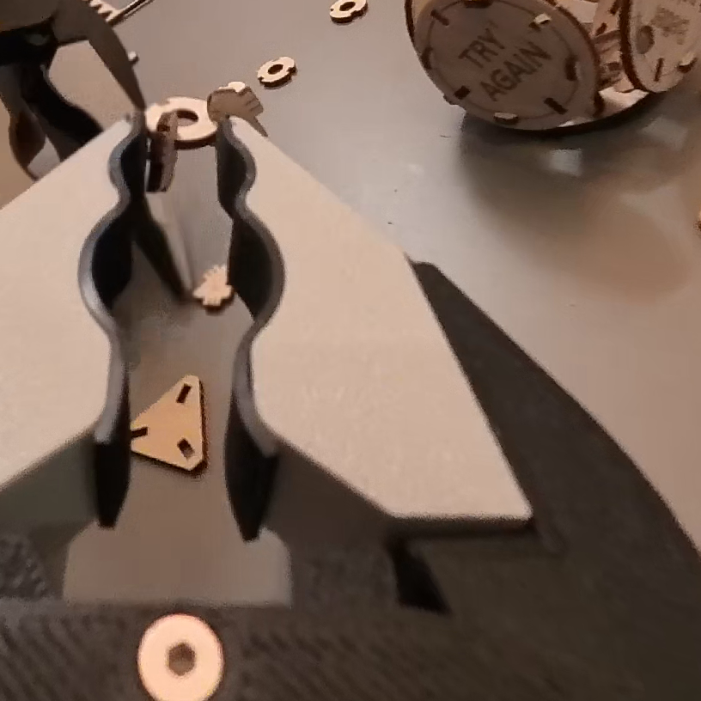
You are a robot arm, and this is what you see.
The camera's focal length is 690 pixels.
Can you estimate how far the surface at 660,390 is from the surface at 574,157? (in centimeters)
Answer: 7.8 cm
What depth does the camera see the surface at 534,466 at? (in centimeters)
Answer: 7.9 cm
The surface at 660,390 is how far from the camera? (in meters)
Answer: 0.184 m
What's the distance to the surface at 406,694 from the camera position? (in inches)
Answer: 2.3 in
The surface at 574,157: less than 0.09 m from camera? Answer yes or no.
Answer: no
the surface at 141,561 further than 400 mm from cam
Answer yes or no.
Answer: no
